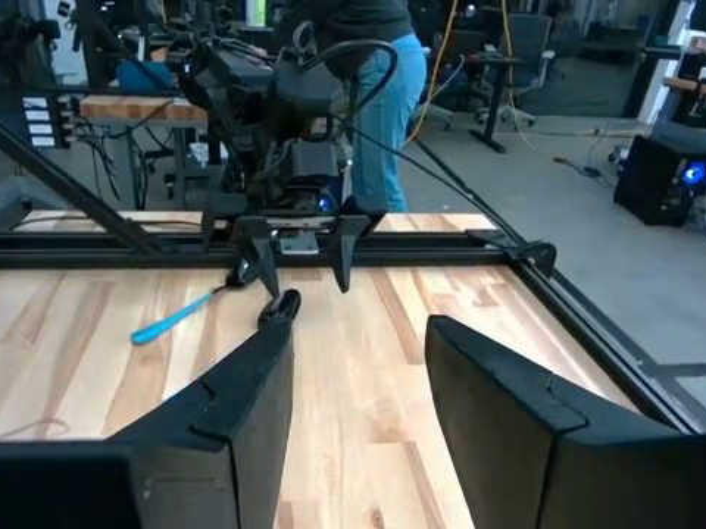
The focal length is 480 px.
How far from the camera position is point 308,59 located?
0.439 metres

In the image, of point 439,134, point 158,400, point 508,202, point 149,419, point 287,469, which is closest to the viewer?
point 149,419

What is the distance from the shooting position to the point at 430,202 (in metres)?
3.280

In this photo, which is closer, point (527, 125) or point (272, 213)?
point (272, 213)

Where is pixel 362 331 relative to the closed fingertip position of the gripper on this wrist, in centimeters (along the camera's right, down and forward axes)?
(0.6, 5.7, 43.5)

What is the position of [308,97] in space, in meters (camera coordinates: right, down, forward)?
(-0.042, -0.153, 0.437)

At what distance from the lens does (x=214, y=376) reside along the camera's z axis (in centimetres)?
7.6

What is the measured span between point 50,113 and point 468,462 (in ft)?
6.078

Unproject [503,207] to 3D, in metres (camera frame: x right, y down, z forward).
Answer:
(1.046, -0.397, 3.411)

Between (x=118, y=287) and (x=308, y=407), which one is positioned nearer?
(x=308, y=407)

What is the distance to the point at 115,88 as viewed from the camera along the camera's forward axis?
1.570 m

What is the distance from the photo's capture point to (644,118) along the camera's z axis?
5.337 metres

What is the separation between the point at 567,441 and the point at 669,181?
3835 mm

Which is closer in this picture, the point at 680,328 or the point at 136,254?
the point at 136,254

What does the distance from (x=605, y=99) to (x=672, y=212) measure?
96.65 inches

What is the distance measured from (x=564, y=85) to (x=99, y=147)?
5.000 m

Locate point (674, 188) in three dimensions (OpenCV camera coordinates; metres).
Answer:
(2.118, -0.502, 3.271)

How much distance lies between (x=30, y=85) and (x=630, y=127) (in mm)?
5593

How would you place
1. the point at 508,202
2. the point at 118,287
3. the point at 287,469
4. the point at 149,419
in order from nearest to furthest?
1. the point at 149,419
2. the point at 287,469
3. the point at 118,287
4. the point at 508,202

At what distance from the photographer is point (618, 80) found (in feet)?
16.989

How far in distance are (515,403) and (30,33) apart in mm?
1920

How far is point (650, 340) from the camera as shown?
7.058ft

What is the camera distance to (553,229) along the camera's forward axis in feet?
10.296

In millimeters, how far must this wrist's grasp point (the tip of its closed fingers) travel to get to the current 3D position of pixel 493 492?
39

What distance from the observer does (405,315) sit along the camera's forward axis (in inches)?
22.81

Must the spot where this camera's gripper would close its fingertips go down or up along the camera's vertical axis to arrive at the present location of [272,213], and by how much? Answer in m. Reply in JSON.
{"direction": "up", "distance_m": 0.068}

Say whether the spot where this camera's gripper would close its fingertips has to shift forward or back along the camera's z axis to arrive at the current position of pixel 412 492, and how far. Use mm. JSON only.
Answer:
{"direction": "forward", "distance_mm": 261}
